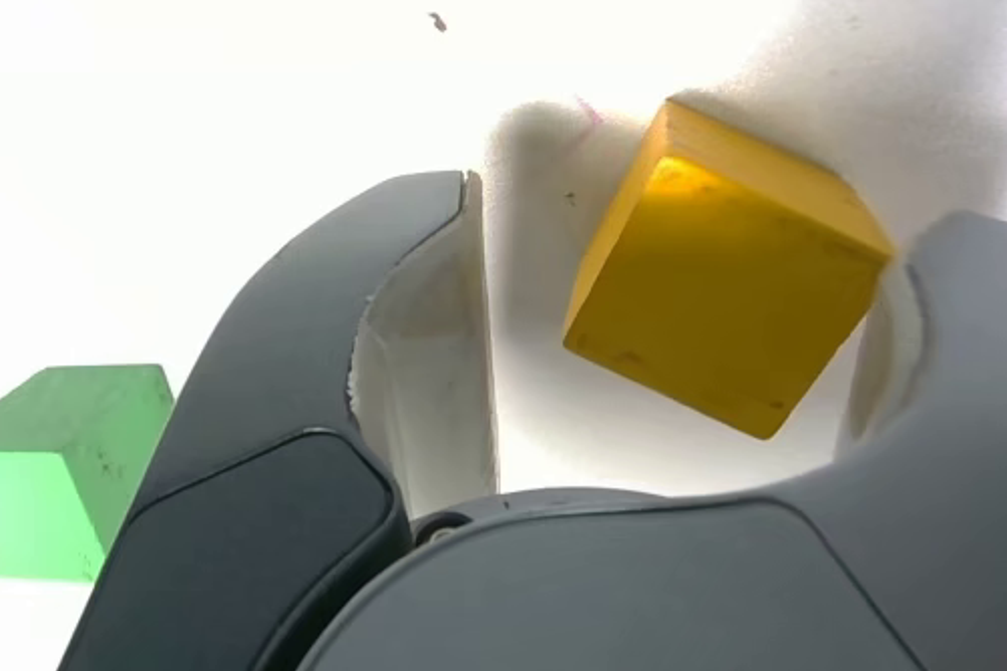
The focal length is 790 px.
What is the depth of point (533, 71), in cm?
15.1
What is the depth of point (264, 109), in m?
0.17
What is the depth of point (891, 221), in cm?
14.7
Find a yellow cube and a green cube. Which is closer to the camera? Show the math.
Yellow cube: pixel (732, 262), depth ≈ 11.7 cm
Green cube: pixel (45, 469), depth ≈ 18.0 cm
Comparison: 11.7 < 18.0
Closer to the camera: yellow cube
